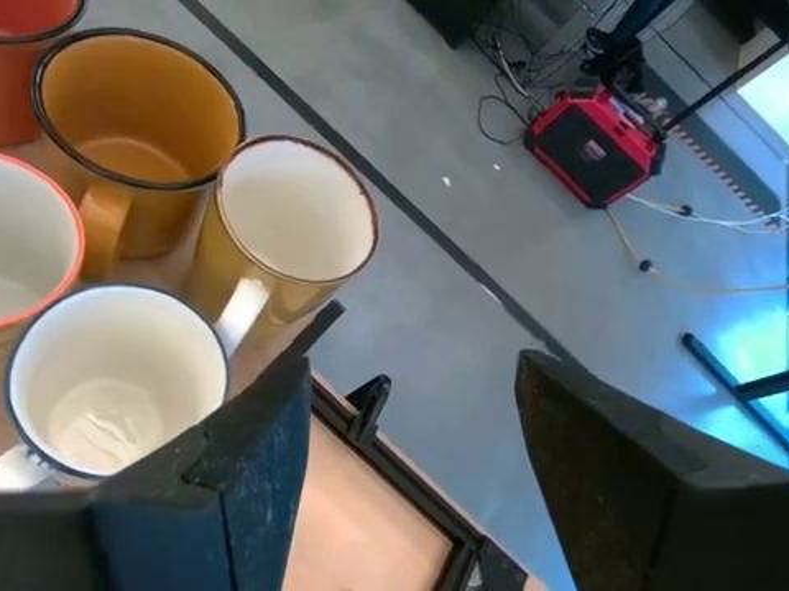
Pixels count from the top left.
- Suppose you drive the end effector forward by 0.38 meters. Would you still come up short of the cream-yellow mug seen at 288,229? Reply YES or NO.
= NO
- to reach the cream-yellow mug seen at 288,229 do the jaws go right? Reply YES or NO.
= NO
